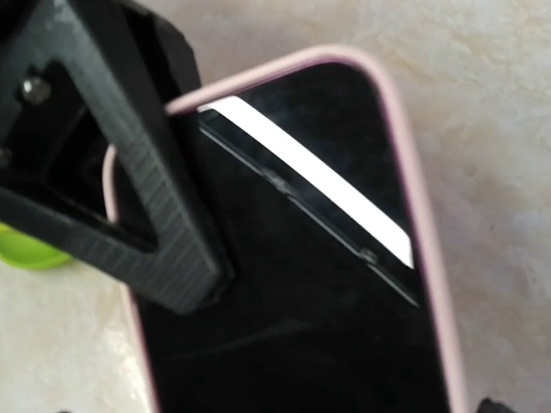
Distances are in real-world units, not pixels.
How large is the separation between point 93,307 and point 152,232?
194 millimetres

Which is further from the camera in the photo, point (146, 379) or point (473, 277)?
point (473, 277)

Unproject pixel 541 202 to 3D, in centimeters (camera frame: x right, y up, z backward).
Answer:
(15.4, 0.2, -22.7)

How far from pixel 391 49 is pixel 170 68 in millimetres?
243

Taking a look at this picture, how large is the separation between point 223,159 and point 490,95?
0.25 meters

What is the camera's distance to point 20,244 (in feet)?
0.96

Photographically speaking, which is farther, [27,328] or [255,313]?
[27,328]

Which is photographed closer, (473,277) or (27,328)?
(473,277)

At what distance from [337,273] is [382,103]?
0.03 meters

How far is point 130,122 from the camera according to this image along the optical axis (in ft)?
0.29

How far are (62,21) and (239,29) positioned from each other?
0.993 feet

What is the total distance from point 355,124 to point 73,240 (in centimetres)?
6.9

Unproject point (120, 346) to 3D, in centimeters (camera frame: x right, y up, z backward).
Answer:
(-9.0, -8.3, -24.7)

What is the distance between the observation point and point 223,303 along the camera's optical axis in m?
0.09

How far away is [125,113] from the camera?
9.0 centimetres

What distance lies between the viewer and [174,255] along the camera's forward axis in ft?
0.30

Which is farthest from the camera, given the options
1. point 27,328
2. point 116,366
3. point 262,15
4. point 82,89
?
point 262,15

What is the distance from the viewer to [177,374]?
0.321 ft

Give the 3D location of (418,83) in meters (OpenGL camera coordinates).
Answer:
(0.102, 0.085, -0.290)

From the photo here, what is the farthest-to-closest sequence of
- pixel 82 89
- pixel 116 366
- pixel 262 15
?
pixel 262 15, pixel 116 366, pixel 82 89

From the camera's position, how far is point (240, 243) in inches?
3.63

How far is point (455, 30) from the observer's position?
1.008 feet

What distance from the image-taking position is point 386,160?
80 millimetres
